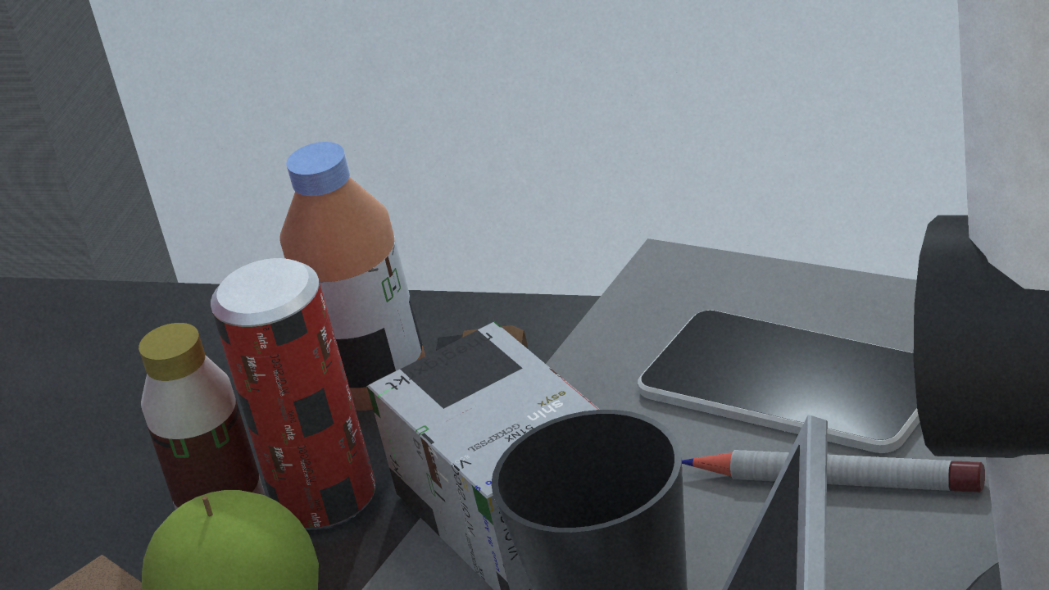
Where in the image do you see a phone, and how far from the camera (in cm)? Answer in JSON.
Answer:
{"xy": [787, 379], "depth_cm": 139.4}

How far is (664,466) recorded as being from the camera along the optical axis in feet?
4.039

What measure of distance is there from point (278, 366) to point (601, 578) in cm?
21.4

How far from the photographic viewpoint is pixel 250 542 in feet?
4.168

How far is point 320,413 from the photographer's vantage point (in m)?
1.341

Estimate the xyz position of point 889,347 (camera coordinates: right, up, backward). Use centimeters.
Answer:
(18.4, -2.7, -140.0)

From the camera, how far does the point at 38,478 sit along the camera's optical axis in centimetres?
146.3

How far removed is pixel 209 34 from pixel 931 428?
2724 millimetres

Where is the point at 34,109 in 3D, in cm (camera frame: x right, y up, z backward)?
(-43.1, 16.3, -244.6)

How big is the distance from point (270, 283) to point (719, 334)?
24.9cm

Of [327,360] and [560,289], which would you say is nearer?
[327,360]

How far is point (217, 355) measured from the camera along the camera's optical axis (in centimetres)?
152.6

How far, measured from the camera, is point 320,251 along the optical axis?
1.403m

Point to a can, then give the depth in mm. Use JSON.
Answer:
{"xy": [294, 391], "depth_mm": 1329}

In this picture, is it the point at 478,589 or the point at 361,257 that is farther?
the point at 361,257

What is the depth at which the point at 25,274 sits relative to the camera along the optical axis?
2572 mm

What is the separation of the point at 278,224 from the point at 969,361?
2.275 m

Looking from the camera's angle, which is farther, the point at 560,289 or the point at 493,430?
the point at 560,289

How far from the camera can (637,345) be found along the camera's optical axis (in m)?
1.457
